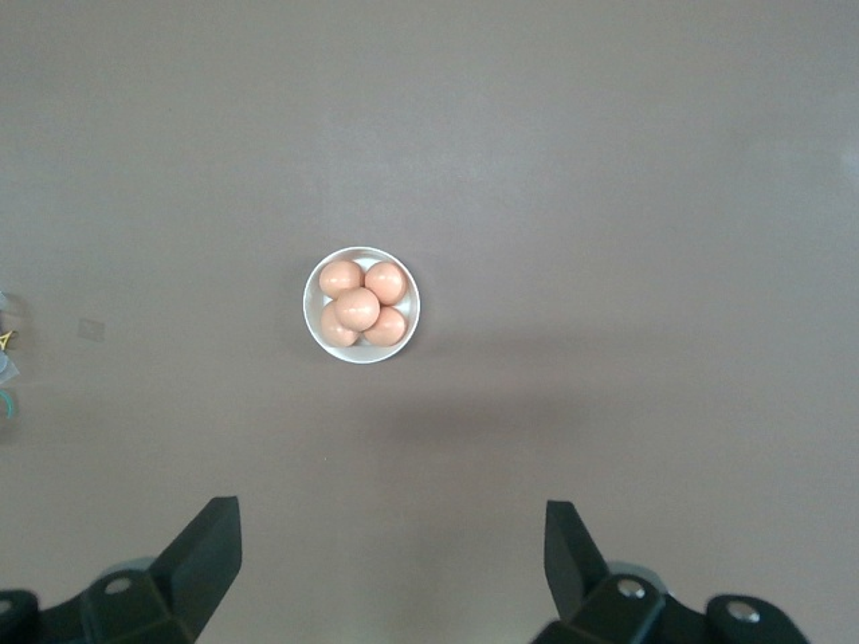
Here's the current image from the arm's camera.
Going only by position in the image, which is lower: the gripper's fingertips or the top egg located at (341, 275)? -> the gripper's fingertips
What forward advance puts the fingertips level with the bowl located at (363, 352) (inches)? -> around 15.0 in
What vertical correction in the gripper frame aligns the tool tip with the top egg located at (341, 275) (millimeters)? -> 66 mm up
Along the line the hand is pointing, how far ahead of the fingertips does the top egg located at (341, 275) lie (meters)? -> around 0.366 m
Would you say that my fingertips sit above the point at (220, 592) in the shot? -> yes
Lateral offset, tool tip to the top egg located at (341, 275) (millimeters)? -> 77 mm left
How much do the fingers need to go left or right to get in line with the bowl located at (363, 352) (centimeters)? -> 5.8 cm left
